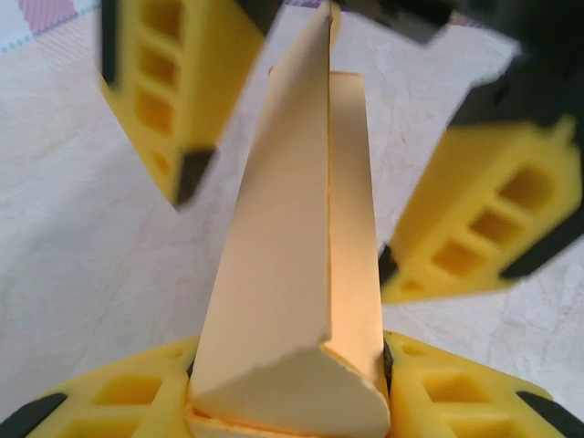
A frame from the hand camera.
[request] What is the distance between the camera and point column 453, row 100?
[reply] 35.4 centimeters or so.
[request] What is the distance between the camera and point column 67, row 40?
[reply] 44.0 centimeters or so.
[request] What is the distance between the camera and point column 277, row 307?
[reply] 6.9 centimeters or so.
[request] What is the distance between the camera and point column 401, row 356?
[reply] 7.6 centimeters or so.
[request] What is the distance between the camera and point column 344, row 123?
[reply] 11.3 centimeters or so.
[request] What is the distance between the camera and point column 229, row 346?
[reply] 6.8 centimeters or so.
